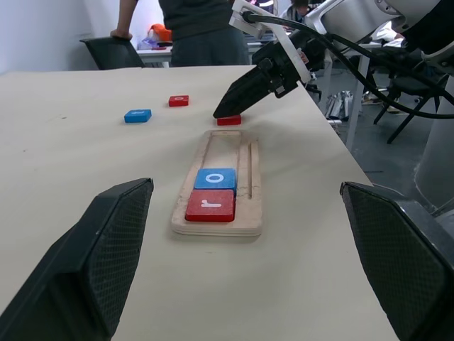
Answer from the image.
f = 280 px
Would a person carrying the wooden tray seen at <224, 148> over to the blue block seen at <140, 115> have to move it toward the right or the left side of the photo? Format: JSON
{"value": "left"}

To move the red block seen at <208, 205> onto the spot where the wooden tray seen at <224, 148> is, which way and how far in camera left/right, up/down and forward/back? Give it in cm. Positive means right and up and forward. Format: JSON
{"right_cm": 0.9, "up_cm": 4.4, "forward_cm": 8.7}

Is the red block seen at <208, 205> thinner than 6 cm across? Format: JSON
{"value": true}

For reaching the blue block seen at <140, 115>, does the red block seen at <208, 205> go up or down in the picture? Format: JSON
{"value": "up"}

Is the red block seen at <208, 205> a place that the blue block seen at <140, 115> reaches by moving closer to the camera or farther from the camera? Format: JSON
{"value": "closer"}

